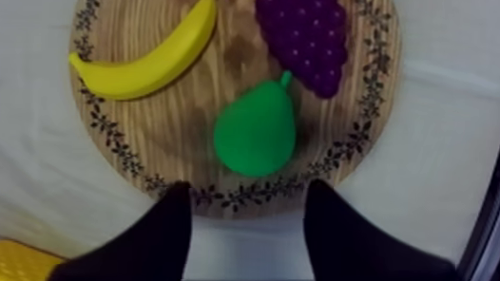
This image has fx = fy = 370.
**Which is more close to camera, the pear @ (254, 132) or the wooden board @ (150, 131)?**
the pear

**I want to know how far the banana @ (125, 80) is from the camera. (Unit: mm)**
approximately 322 mm

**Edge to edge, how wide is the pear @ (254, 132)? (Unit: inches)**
approximately 2.7 in

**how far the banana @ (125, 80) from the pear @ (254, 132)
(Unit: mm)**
approximately 126 mm

